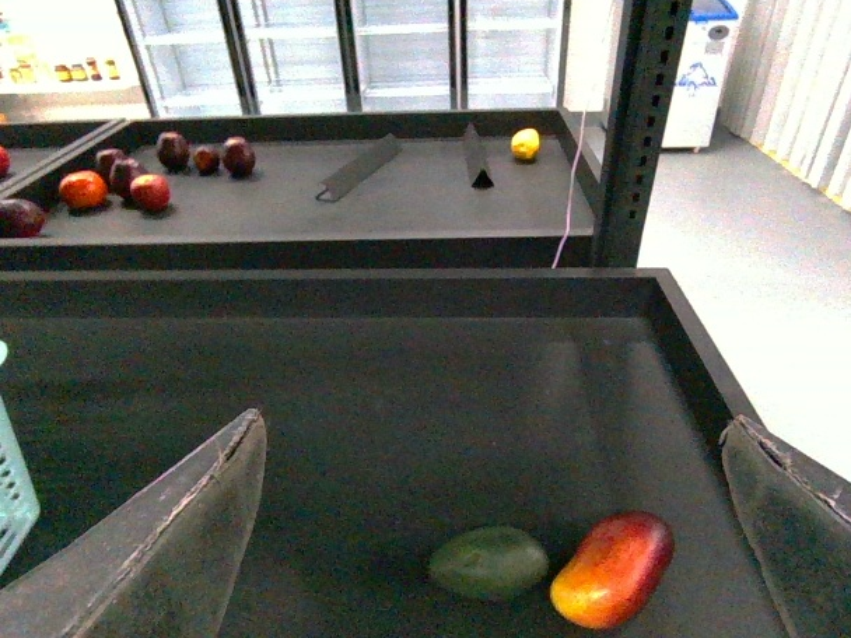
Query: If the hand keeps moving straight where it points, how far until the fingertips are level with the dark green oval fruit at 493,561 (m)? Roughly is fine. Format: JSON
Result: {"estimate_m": 0.21}
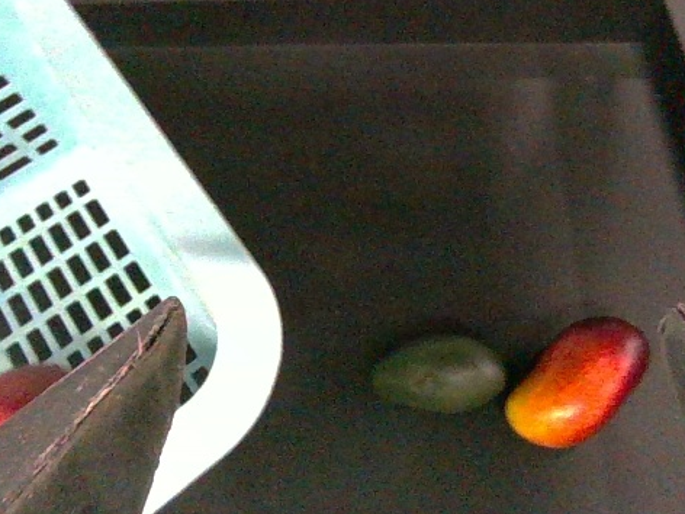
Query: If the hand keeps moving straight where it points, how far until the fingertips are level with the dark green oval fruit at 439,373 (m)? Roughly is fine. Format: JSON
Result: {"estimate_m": 0.22}
